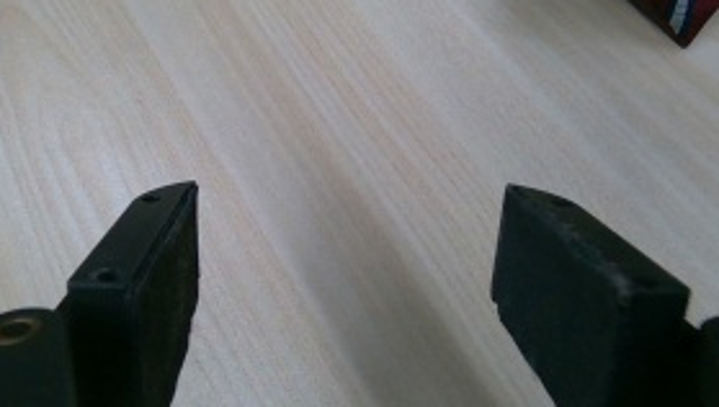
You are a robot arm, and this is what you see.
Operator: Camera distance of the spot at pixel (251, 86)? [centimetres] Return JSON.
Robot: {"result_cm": 16.3}
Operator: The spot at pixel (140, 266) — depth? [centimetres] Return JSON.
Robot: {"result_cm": 7.0}
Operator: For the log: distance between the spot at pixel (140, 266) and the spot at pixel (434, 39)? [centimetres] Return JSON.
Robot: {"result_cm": 11.8}
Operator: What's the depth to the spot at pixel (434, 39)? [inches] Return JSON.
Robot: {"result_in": 6.4}
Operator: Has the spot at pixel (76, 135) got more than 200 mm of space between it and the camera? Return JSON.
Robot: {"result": false}
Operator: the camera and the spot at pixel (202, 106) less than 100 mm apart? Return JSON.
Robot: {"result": false}
